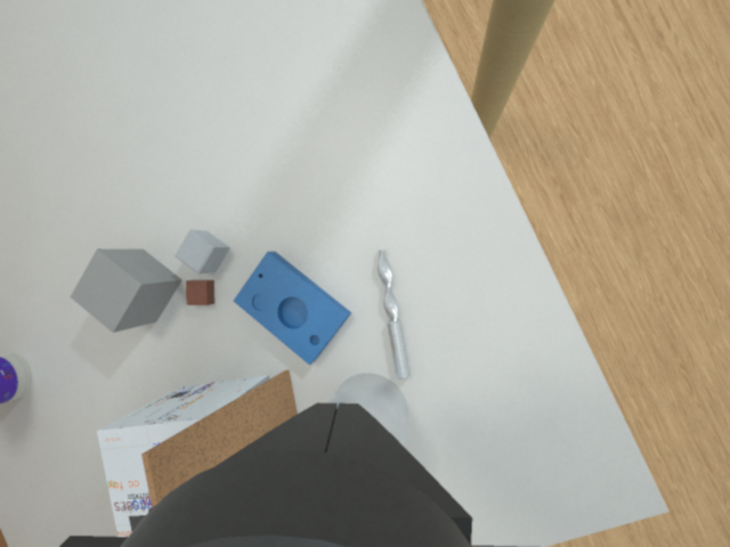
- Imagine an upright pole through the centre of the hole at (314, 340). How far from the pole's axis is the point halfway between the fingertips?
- 0.076 meters
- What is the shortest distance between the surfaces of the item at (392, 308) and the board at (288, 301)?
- 0.032 meters
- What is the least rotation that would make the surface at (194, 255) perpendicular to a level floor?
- 90 deg
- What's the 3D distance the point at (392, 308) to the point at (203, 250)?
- 0.181 meters
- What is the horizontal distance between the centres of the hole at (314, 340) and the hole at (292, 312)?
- 0.032 meters
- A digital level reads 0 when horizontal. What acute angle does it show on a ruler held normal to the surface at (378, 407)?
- 0 deg
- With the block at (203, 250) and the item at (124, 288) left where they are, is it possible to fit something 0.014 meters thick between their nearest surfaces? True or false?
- true
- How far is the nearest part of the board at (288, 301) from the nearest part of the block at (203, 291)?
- 0.030 meters
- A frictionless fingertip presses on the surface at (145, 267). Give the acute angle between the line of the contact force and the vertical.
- 90 deg
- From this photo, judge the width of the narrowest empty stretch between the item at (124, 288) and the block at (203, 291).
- 0.013 meters
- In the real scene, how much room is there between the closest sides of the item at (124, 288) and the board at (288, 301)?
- 0.068 meters
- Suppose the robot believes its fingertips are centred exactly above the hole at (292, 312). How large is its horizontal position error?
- 0.094 meters
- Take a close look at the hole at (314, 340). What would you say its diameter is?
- 0.010 meters
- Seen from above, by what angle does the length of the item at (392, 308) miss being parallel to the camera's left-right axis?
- 80 deg
